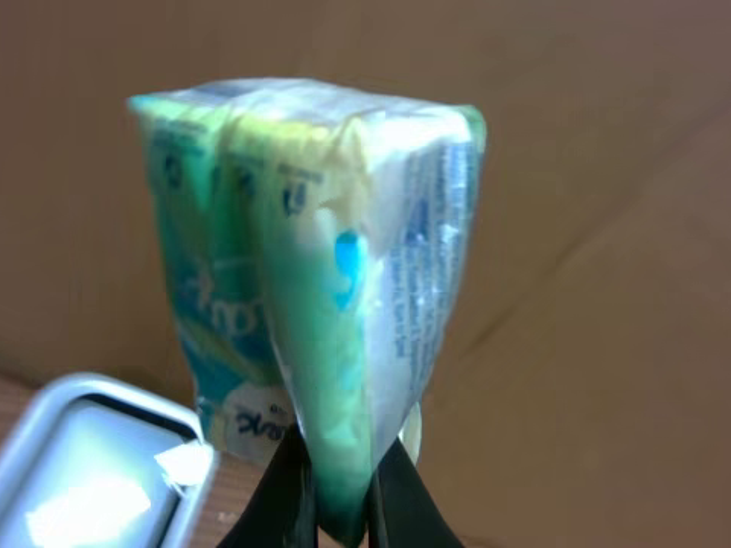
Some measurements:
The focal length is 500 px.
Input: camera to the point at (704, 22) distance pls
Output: Looks like 16.7 cm.
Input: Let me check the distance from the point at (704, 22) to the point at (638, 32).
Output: They're about 2.1 cm apart.
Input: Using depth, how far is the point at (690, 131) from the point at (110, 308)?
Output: Estimated: 29.2 cm.
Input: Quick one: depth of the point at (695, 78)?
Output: Looks like 17.8 cm.
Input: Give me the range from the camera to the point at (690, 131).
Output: Somewhere near 18.9 cm.
